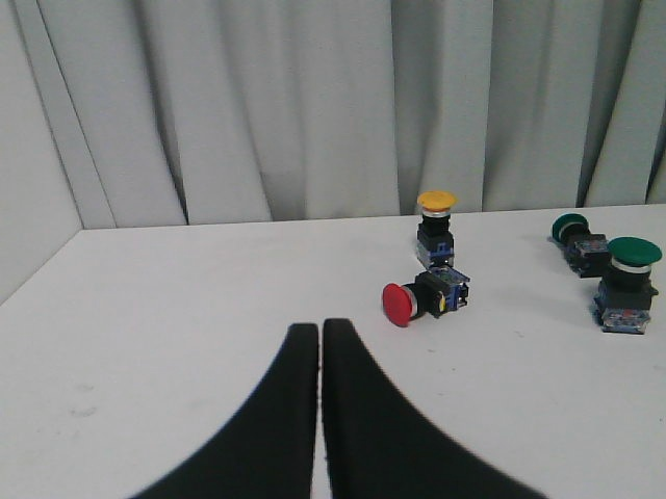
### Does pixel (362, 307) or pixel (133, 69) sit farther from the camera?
Of the two, pixel (362, 307) and pixel (133, 69), the farther is pixel (133, 69).

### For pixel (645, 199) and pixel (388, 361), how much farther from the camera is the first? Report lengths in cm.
Subtracting the depth of pixel (388, 361) from that of pixel (645, 199) gives 24.3 cm.

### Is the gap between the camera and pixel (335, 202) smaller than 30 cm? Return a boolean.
False

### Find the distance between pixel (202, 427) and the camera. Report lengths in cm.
The distance between the lens and pixel (202, 427) is 37.1 cm.

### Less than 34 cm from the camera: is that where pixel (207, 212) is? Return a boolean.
False

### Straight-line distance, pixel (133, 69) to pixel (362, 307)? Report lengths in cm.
A straight line from pixel (133, 69) to pixel (362, 307) would be 38.7 cm long.

